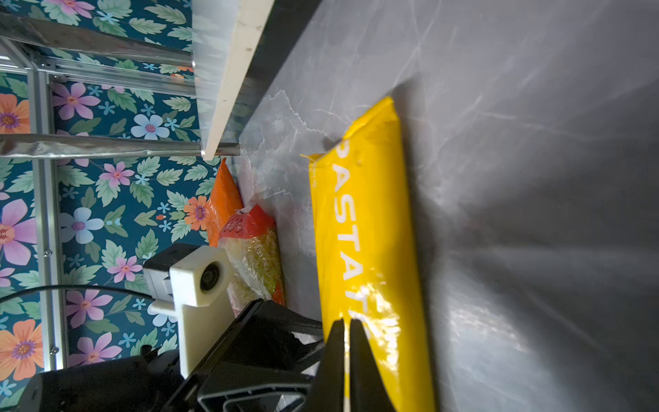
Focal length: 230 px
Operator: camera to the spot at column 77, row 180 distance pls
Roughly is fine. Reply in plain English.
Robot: Seen from the camera, the spot at column 77, row 180 lies at a depth of 0.60 metres.
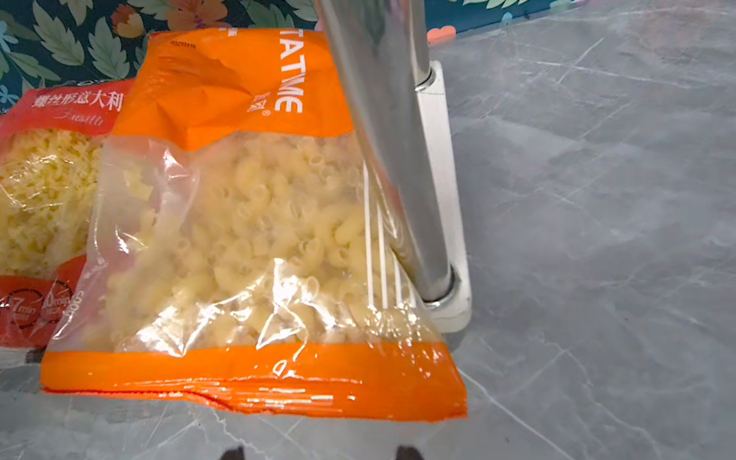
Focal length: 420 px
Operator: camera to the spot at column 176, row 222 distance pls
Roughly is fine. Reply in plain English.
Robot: Seen from the camera, the spot at column 176, row 222 lies at a depth of 0.20 metres.
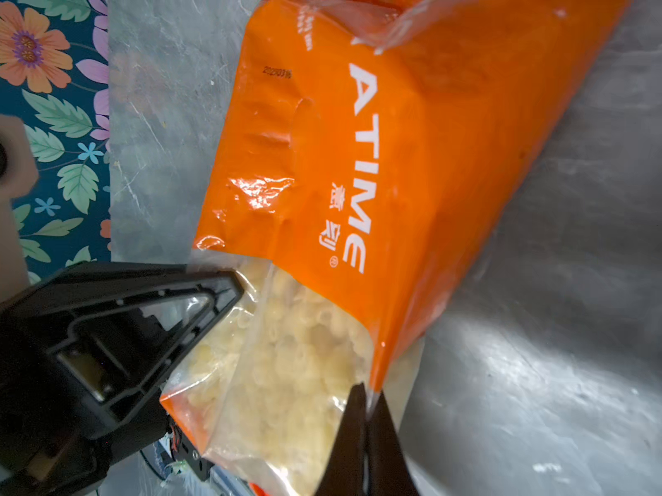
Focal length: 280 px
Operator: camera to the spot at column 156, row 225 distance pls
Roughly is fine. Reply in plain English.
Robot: Seen from the camera, the spot at column 156, row 225 lies at a depth of 0.38 metres.
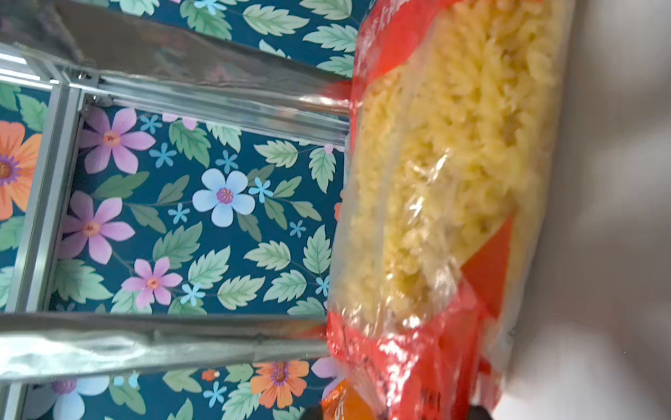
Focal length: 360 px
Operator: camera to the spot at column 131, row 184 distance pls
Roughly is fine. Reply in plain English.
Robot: Seen from the camera, the spot at column 131, row 184 lies at a depth of 0.57 metres.
